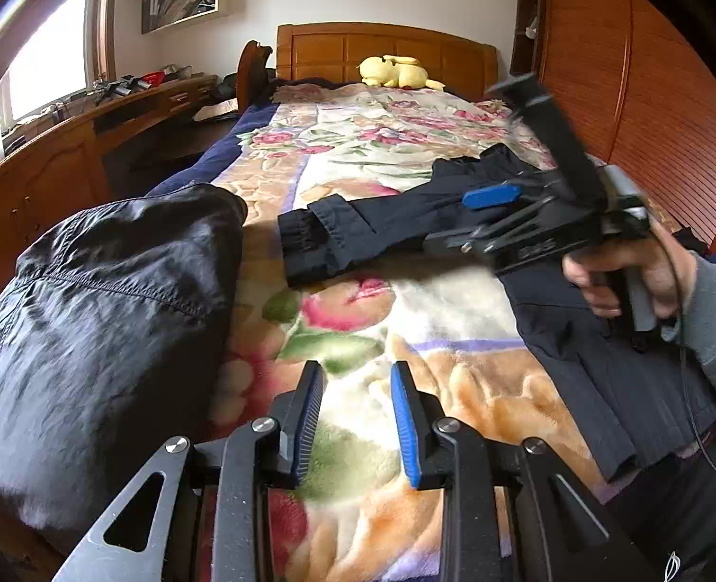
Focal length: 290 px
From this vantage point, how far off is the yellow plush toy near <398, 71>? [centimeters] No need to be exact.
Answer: 126 cm
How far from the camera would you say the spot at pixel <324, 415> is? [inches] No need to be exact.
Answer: 7 in
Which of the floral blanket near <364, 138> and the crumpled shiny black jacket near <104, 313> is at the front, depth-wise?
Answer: The crumpled shiny black jacket
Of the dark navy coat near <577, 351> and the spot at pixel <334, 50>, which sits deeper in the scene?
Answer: The spot at pixel <334, 50>
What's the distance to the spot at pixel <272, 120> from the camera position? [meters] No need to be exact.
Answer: 0.82 m
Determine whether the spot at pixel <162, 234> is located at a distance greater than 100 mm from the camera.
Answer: Yep
